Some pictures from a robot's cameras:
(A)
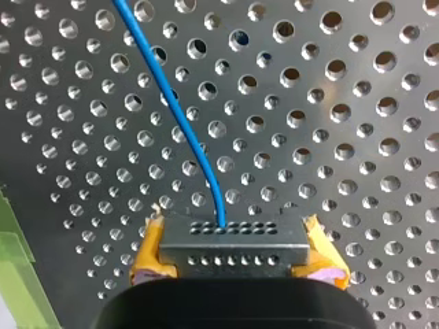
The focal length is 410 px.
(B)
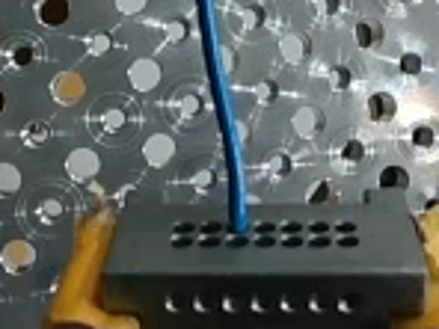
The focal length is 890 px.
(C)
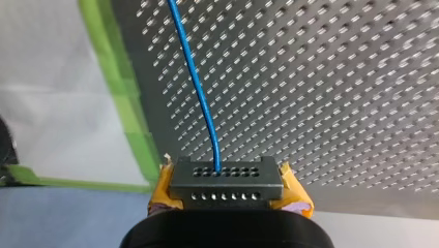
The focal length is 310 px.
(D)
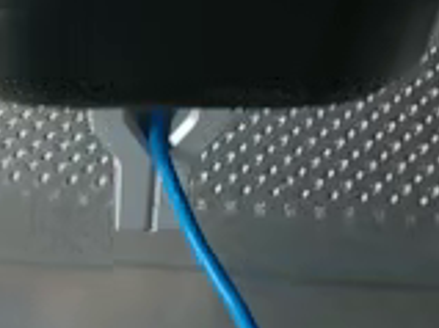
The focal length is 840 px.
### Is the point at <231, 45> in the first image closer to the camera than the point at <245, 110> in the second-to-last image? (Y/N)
Y

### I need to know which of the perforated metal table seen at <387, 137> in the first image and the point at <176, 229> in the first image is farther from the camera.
the perforated metal table seen at <387, 137> in the first image

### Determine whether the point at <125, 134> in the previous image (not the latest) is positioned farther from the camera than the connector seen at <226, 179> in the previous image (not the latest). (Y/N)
Y

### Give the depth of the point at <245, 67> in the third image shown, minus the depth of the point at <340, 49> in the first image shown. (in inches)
6.9 in

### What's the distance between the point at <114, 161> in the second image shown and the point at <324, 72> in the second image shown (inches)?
2.4 in

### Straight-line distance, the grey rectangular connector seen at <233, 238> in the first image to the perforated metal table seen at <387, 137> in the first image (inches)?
4.5 in

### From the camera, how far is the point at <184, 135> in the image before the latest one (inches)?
17.5 in

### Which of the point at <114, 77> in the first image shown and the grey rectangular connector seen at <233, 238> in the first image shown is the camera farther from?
the point at <114, 77> in the first image shown

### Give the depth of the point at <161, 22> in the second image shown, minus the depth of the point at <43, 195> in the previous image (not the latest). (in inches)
-16.1 in

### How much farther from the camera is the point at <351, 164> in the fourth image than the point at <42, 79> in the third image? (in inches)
7.0 in

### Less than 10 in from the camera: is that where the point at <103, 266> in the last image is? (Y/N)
N

